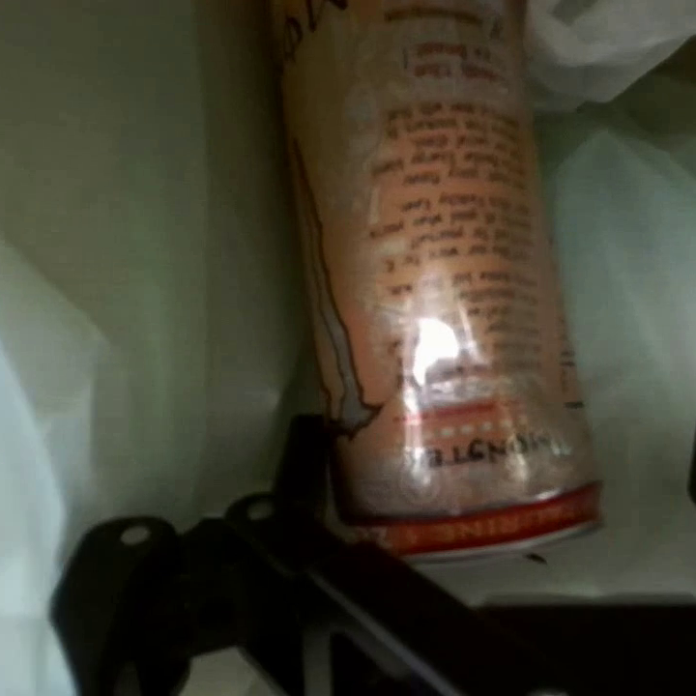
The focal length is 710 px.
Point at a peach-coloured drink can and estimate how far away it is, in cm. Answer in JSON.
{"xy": [464, 475], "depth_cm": 12.8}
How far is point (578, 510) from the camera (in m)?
0.13
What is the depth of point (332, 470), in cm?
14.4
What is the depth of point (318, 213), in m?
0.14
